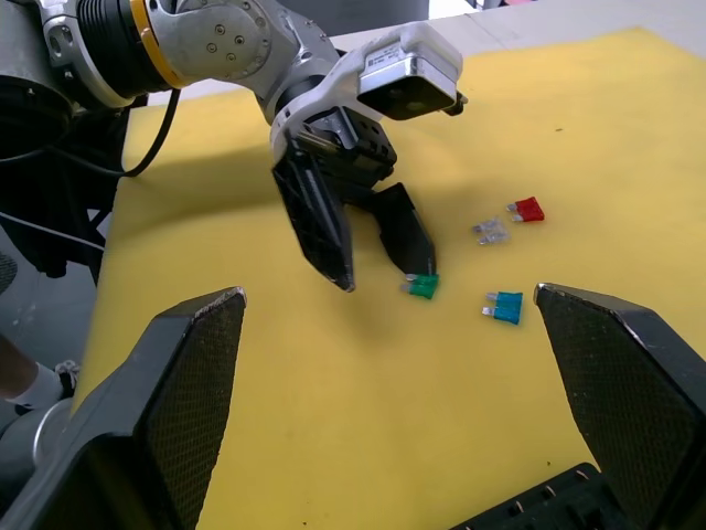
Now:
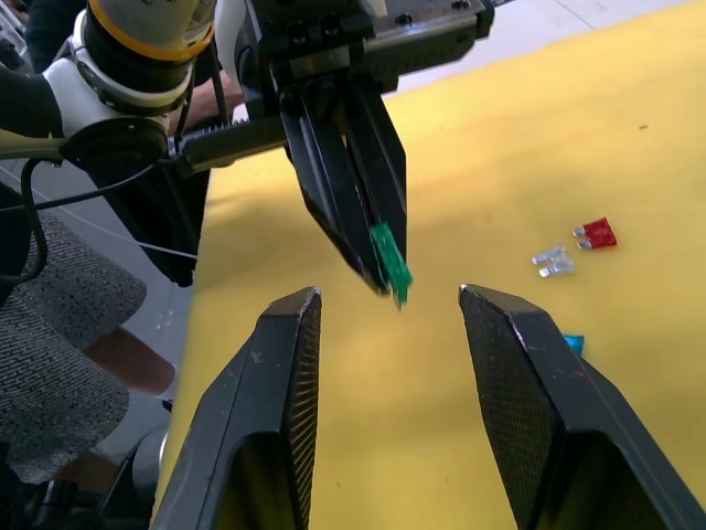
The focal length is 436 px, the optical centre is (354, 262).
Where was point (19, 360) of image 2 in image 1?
out of view
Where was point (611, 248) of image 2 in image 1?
[540, 223]
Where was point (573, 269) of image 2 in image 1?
[508, 239]
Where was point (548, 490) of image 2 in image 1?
on the gripper
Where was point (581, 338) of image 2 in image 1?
[522, 294]
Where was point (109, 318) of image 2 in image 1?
out of view
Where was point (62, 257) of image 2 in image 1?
out of view
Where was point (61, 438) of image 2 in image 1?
out of view
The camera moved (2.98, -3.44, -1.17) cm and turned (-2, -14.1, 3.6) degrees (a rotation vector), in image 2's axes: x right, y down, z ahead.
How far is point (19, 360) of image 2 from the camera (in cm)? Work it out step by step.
In image 1: out of view, so can't triangulate
Depth ≈ 52.2 cm
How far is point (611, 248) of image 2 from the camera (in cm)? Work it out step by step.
In image 1: (540, 223)
Lens distortion: small
Without the rotation = (540, 223) rotated by (2, 14.1, -3.6) degrees = (682, 183)
Shift in x = 682 − 611 = 71 px
Pixels from centre = 682 − 354 = 328 px
Depth = (focal length × move right − pixels from centre × move ahead) / shift = (436 × 2.98 − 328 × (-1.17)) / 71 = (1299.28 − (-383.76)) / 71 = 1683.04 / 71 = 23.7 cm
